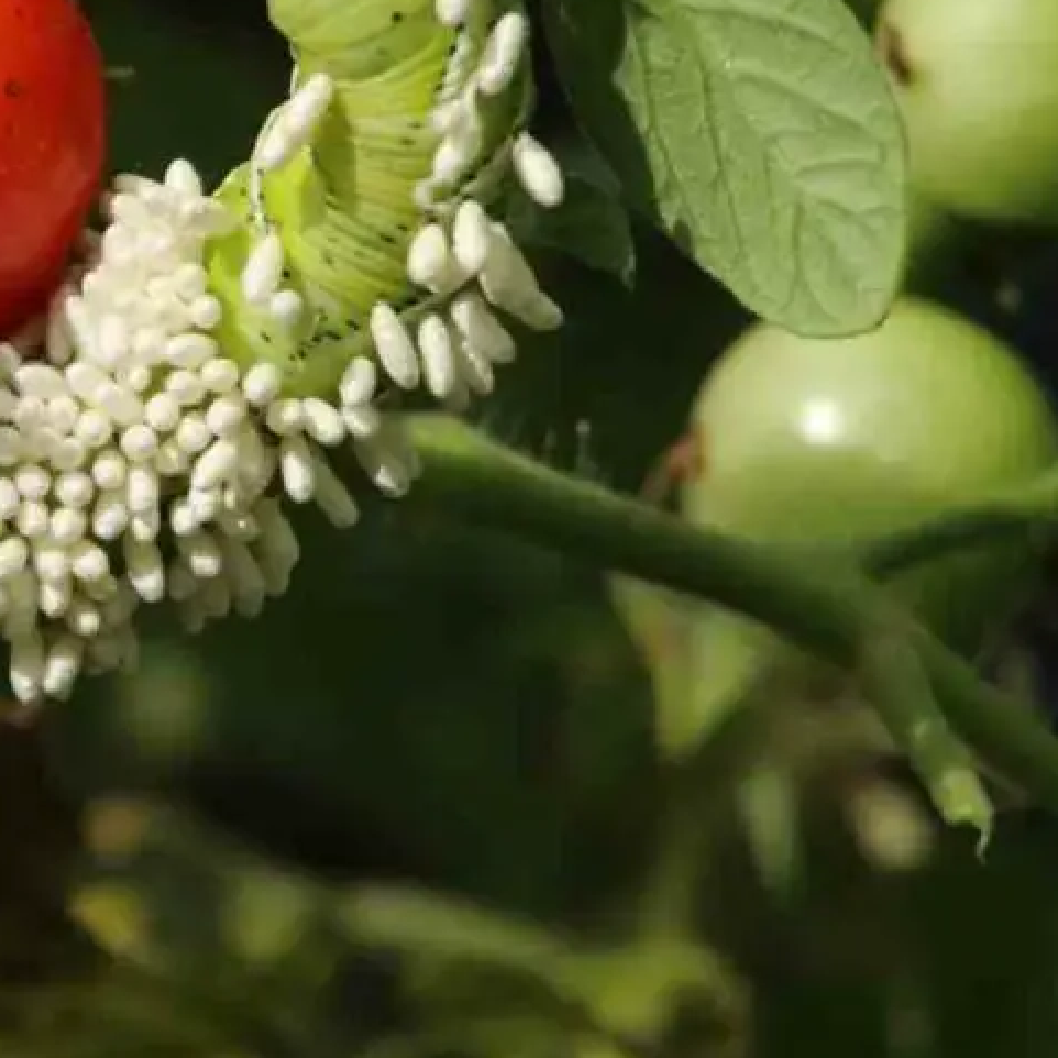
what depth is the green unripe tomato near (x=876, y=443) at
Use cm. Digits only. 32.2
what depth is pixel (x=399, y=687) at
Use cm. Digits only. 42.4
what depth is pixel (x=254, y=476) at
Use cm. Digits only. 24.4
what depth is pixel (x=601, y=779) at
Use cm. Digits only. 40.8
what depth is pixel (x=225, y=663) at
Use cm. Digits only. 42.2
